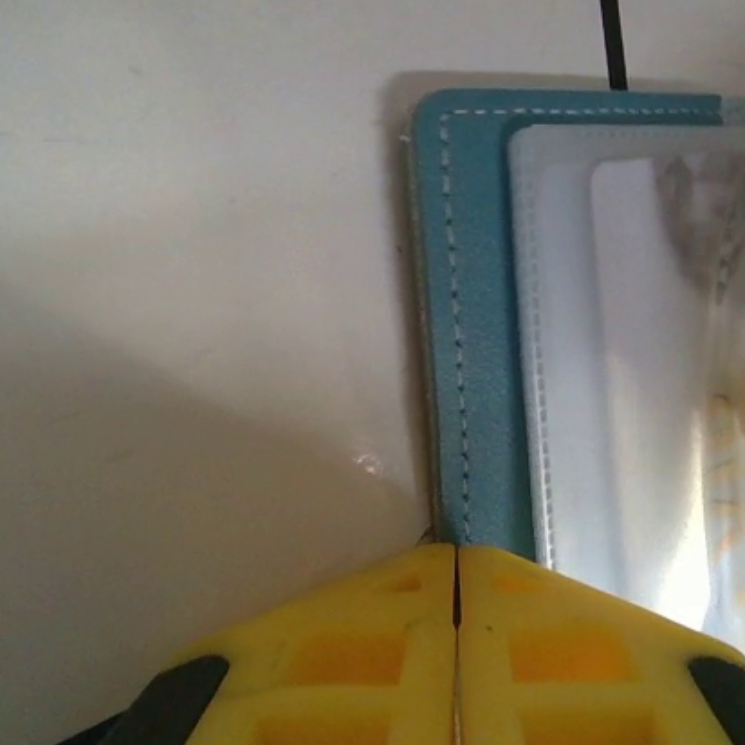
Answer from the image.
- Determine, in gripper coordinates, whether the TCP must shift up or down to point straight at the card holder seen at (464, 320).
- Move the gripper up.
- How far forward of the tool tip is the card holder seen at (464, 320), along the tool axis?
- About 1.0 centimetres along the axis.
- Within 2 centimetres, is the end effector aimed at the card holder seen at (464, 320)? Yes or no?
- No.
